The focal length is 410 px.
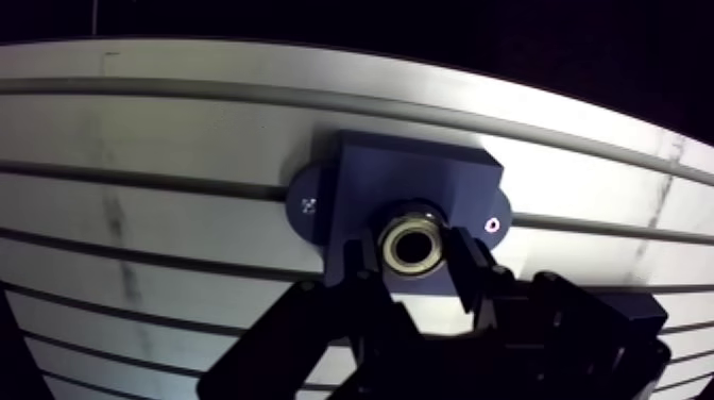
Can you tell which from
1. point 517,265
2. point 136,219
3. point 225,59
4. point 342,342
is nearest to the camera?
point 225,59

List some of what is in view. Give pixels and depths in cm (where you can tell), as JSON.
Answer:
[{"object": "slotted table", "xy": [159, 138], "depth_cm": 18.8}, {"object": "blue housing", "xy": [409, 176], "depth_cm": 17.7}, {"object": "steel ring bearing", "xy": [412, 244]}]

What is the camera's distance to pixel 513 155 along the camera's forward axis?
0.200 meters

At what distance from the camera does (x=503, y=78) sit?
183mm

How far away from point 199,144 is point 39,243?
0.142 m

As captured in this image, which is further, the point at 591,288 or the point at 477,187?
the point at 591,288

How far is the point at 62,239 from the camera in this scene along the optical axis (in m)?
0.217

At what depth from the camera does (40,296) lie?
23.5cm

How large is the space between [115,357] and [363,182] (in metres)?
0.237

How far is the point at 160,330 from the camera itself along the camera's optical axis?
24.5cm

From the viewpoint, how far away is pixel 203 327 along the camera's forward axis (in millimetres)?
248

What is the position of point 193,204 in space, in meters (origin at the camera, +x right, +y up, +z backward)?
(-0.078, 0.000, -0.205)

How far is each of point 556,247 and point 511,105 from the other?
98 mm

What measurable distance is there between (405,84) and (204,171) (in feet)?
0.351

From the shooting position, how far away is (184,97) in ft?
0.598

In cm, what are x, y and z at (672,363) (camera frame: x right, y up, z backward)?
(36.4, -17.5, -31.3)

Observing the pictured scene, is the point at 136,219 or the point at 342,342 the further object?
the point at 342,342

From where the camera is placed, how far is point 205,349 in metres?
0.253
